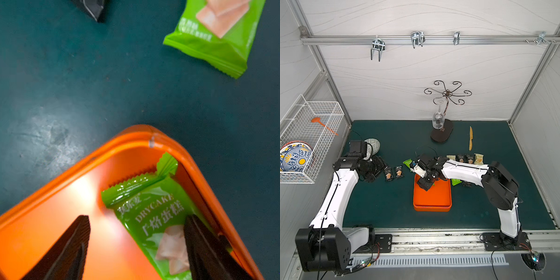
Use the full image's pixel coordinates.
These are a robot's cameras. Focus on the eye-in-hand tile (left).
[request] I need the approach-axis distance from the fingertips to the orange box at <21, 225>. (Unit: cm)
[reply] 1.5 centimetres.
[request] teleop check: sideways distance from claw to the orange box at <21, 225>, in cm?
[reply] 8.2 centimetres to the left.
